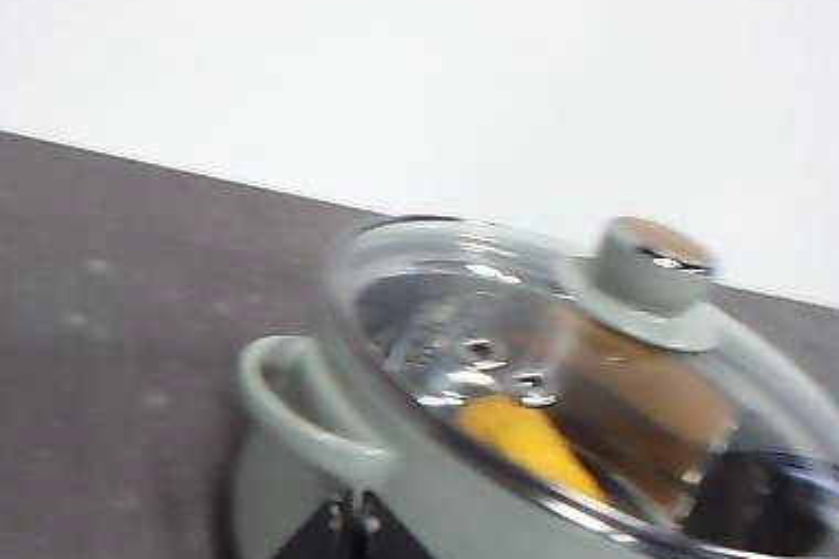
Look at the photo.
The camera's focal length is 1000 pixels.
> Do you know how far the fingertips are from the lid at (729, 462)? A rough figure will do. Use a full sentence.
Measured from the fingertips, the lid is 384 mm away.
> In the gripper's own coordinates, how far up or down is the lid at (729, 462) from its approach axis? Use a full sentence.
In the end effector's frame, the vertical correction needed to align with the lid at (729, 462) is 155 mm down.
